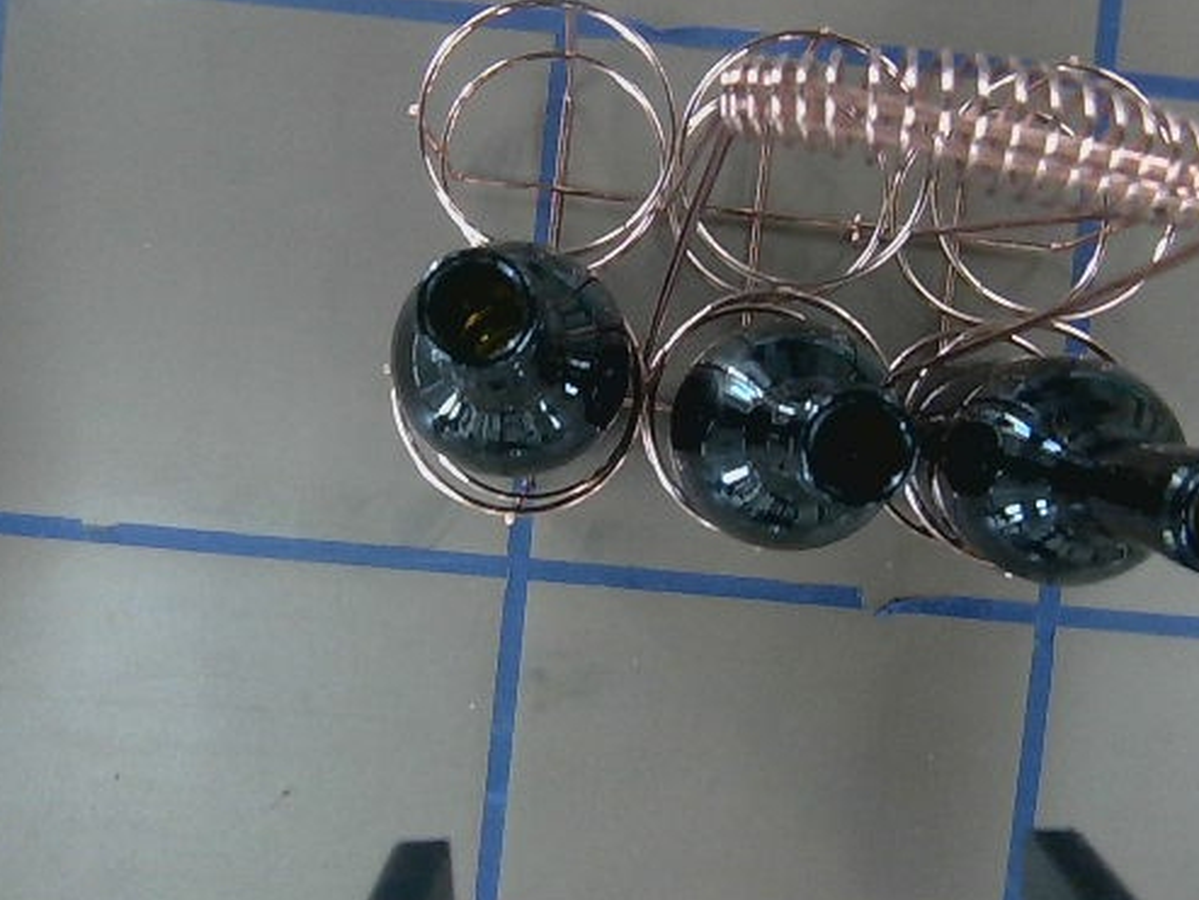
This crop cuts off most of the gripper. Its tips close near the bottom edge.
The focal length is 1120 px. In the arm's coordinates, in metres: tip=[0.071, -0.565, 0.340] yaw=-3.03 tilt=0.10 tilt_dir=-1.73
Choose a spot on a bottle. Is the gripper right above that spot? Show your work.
Bottle: pixel (515, 352)
Going straight down, the gripper lands at: (658, 597)
Error right in the image ~ -0.037 m
Error up in the image ~ 0.083 m
Image right, in the arm's axes = (cos(yaw), sin(yaw)) = (cos(-3.03), sin(-3.03)) = (-0.994, -0.111)
Image up, in the arm's axes = (-sin(yaw), cos(yaw)) = (0.111, -0.994)
Move = error right * image right + error up * image up = -0.037 * (-0.994, -0.111) + 0.083 * (0.111, -0.994) = (0.046, -0.078) m
Goal = tip + move = (0.071, -0.565) + (0.046, -0.078) = (0.117, -0.643) m
Distance to move = sqrt(0.046**2 + (-0.078)**2) = 0.091 m
Lined up (within 0.02 m)? 0.091 >= 0.02, so no
